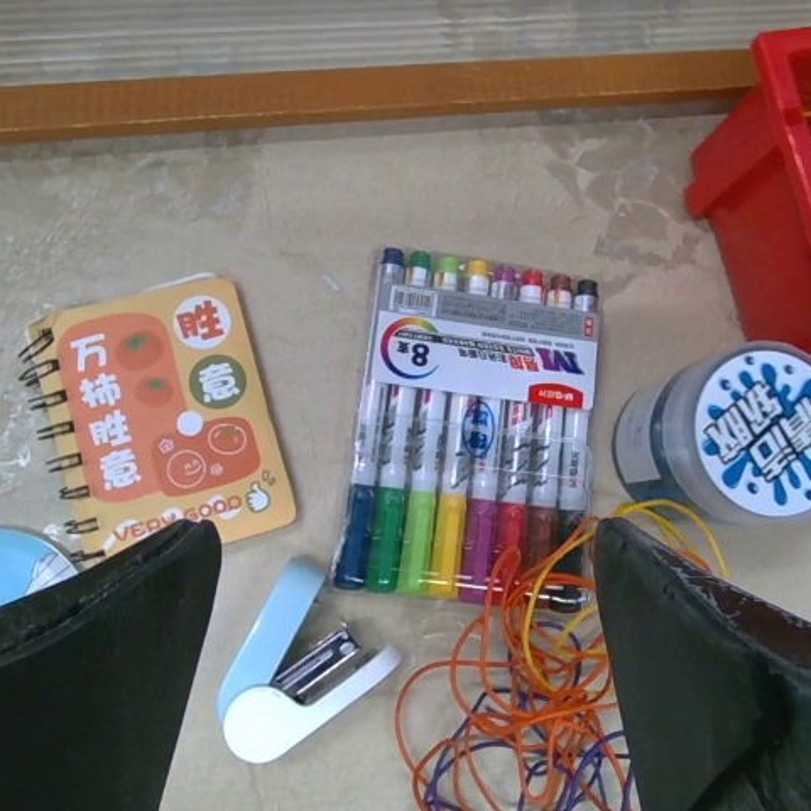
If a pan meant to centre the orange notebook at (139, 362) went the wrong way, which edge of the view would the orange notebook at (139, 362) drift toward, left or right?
left
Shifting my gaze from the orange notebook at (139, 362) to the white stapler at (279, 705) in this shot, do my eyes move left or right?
right
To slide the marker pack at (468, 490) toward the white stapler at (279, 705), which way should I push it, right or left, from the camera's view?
left
